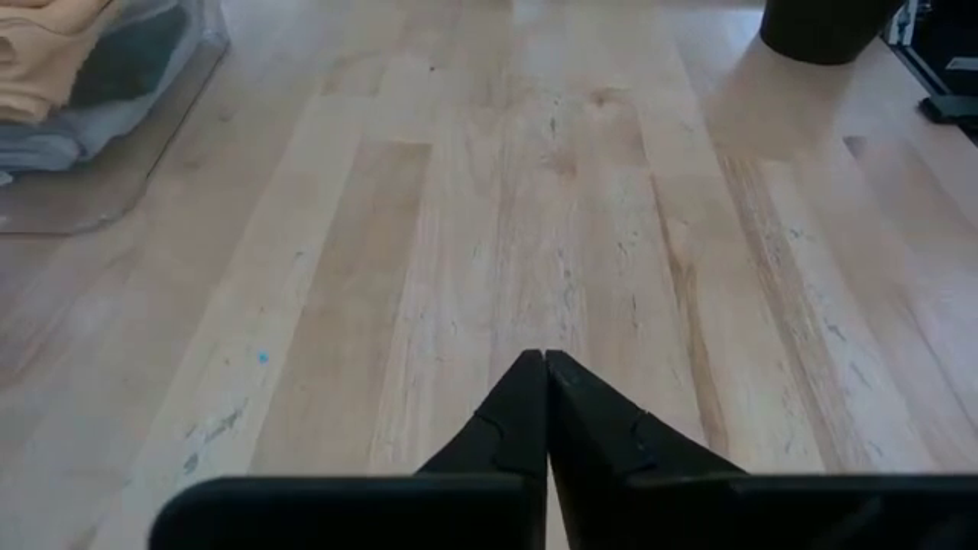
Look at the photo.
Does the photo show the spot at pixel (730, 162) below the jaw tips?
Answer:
No.
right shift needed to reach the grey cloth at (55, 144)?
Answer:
No.
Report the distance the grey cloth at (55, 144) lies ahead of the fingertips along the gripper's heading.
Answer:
18.7 cm in the pointing direction.
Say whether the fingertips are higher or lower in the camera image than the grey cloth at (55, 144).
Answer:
In the camera image, the fingertips appear lower than the grey cloth at (55, 144).
